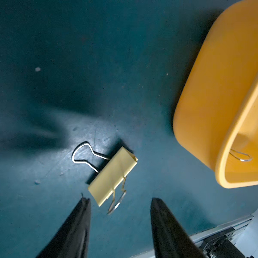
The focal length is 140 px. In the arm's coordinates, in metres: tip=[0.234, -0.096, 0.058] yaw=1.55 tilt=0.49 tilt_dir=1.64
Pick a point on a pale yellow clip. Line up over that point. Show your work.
Pale yellow clip: pixel (112, 175)
Where the gripper would land: (96, 161)
Offset right in the picture: about 0.010 m
Offset up in the picture: about -0.011 m
Picture right, in the arm's axes = (cos(yaw), sin(yaw)) = (cos(1.55), sin(1.55)) = (0.021, 1.000)
Picture up, in the arm's axes = (-sin(yaw), cos(yaw)) = (-1.000, 0.021)
Move = offset right * picture right + offset up * picture up = 0.010 * (0.021, 1.000) + (-0.011) * (-1.000, 0.021) = (0.011, 0.010) m
Target = tip + move = (0.234, -0.096) + (0.011, 0.010) = (0.245, -0.086) m
Distance to move = sqrt(0.011^2 + 0.010^2) = 0.015 m
Already lined up (within 0.02 m)? 0.015 < 0.02, so yes
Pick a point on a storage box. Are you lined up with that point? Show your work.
Storage box: pixel (205, 93)
Where the gripper would land: (96, 161)
Offset right in the picture: about 0.086 m
Offset up in the picture: about 0.058 m
Picture right, in the arm's axes = (cos(yaw), sin(yaw)) = (cos(1.55), sin(1.55)) = (0.021, 1.000)
Picture up, in the arm's axes = (-sin(yaw), cos(yaw)) = (-1.000, 0.021)
Move = offset right * picture right + offset up * picture up = 0.086 * (0.021, 1.000) + 0.058 * (-1.000, 0.021) = (-0.056, 0.087) m
Target = tip + move = (0.234, -0.096) + (-0.056, 0.087) = (0.178, -0.009) m
Distance to move = sqrt((-0.056)^2 + 0.087^2) = 0.103 m
Lined up (within 0.02 m)? 0.103 >= 0.02, so no
